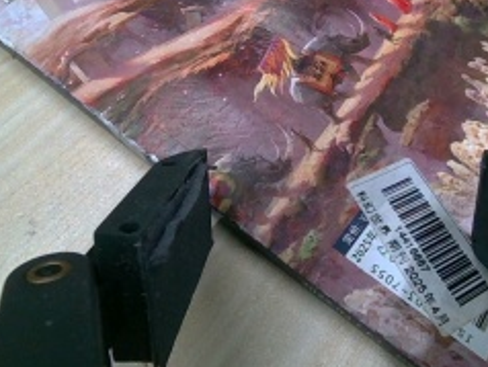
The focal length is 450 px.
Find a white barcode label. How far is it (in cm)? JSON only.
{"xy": [421, 236], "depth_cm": 11.0}
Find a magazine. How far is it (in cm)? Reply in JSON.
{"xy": [339, 48], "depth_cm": 13.8}
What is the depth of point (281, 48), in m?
0.135
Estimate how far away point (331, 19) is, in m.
0.143
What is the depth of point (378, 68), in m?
0.135
